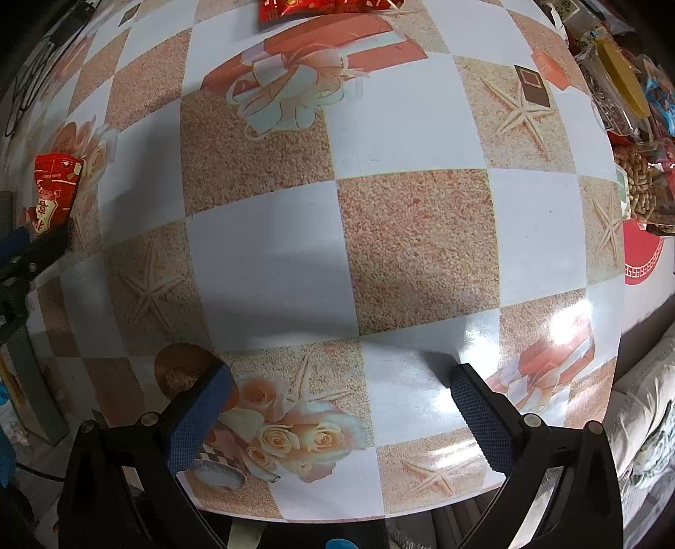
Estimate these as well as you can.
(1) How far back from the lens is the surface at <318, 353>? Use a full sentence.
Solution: Seen from the camera, the surface at <318, 353> lies at a depth of 18.6 cm.
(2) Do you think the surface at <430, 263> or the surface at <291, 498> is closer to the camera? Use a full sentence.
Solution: Of the surface at <430, 263> and the surface at <291, 498>, the camera is closer to the surface at <430, 263>.
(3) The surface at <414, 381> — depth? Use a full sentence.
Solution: From the lens, the surface at <414, 381> is about 19.1 cm away.
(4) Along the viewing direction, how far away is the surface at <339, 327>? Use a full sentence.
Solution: The distance between the lens and the surface at <339, 327> is 18.2 cm.
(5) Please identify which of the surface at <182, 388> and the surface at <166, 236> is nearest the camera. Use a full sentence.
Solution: Checking the surface at <182, 388> against the surface at <166, 236>, the one with less depth is the surface at <166, 236>.
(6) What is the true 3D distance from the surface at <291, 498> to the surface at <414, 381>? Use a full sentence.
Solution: The direct distance between the surface at <291, 498> and the surface at <414, 381> works out to 20.4 cm.
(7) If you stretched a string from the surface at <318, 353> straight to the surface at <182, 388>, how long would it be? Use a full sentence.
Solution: The distance separating the surface at <318, 353> and the surface at <182, 388> is roughly 13.7 cm.
